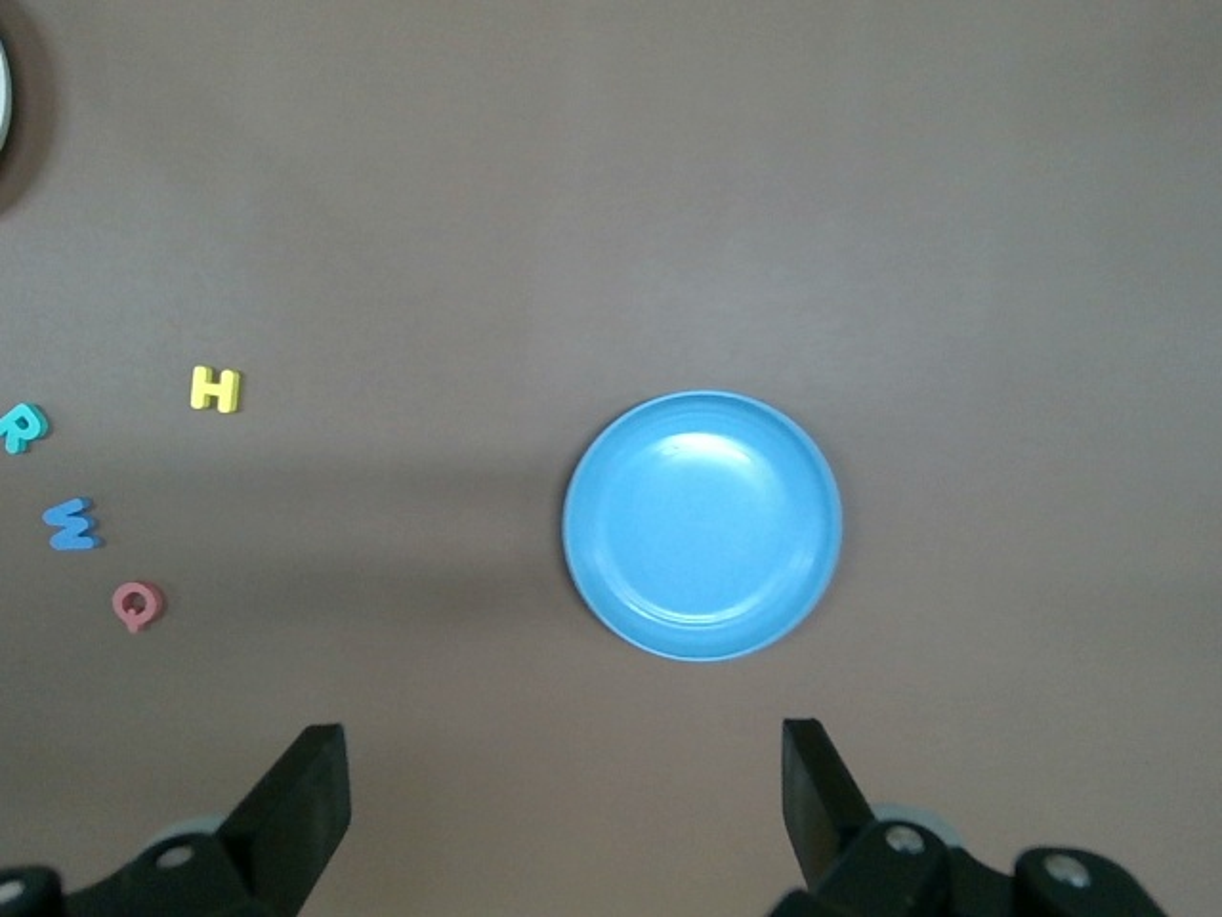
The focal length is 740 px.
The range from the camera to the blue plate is 21.6 inches.
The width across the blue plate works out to 7.8 inches.
